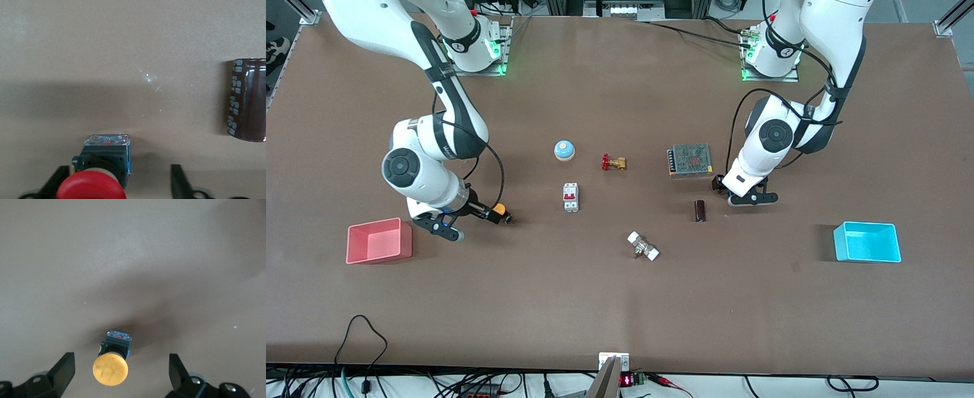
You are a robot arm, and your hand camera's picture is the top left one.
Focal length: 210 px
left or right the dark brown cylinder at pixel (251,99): right
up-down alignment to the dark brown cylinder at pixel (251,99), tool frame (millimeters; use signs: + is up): +60
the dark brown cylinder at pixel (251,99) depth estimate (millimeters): 151
